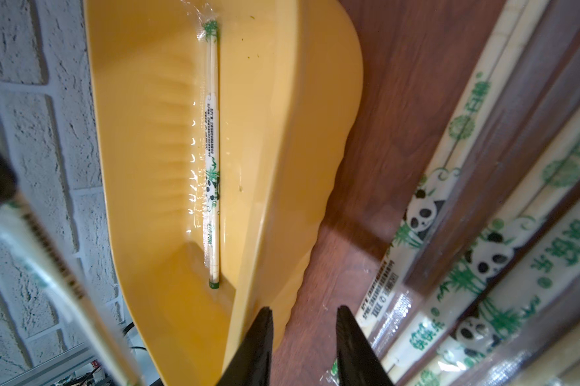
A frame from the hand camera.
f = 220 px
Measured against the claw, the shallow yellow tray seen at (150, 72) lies left.
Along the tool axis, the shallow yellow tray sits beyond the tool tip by 11.7 cm.
